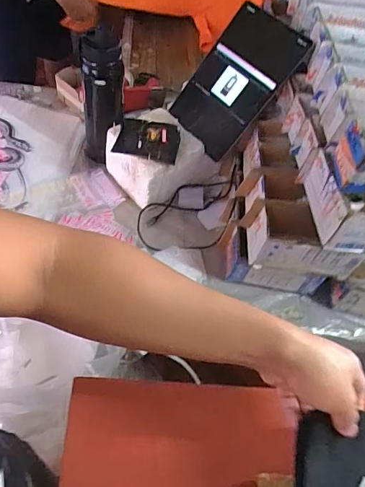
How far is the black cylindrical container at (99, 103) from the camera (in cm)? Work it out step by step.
Edges: (96, 26), (104, 163)
Real span ≈ 26.6 cm
Apparent span = sqrt((104 - 96)^2 + (163 - 26)^2) = 137 px
Focal length ≈ 420 px
Distance = focal length * real span / apparent span = 420 * 26.6 / 137 = 81.5 cm
